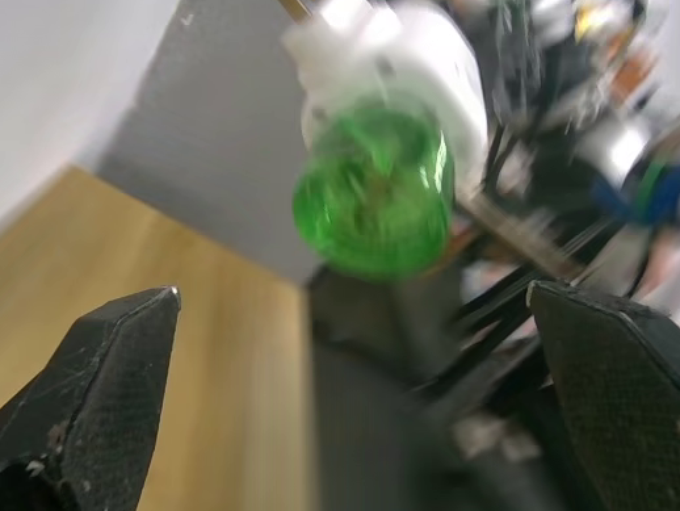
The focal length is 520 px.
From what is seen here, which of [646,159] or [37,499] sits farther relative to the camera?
[646,159]

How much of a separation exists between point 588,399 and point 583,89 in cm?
25.1

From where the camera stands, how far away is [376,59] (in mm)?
141

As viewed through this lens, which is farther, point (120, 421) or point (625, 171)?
point (625, 171)

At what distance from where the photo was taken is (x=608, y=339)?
0.080 metres

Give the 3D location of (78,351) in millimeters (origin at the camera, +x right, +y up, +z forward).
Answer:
(-36, -13, 68)

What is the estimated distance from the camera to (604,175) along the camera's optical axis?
31.2cm

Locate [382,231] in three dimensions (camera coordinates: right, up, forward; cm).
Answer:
(1.1, 0.6, 13.7)

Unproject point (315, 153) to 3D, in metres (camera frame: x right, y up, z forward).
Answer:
(-0.007, 0.028, 0.140)

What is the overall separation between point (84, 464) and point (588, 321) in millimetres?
76

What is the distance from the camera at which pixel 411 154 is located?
0.430ft

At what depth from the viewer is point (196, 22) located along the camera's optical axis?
61.8 centimetres

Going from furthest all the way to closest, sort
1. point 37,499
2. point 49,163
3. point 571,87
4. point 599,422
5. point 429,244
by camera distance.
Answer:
point 49,163, point 571,87, point 429,244, point 599,422, point 37,499

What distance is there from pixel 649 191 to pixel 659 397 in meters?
0.288

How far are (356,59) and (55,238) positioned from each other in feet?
1.233

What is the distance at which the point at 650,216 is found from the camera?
12.46 inches

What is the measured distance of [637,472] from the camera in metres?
0.070

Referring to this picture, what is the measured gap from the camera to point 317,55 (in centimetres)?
14.6

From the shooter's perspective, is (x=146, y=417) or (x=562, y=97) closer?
(x=146, y=417)

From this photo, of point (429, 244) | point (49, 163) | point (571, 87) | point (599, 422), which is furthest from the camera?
point (49, 163)

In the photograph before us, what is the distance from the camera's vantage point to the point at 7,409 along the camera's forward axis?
0.198 ft

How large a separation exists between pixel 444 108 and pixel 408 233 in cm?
3.7

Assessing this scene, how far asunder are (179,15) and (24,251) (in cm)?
36.6
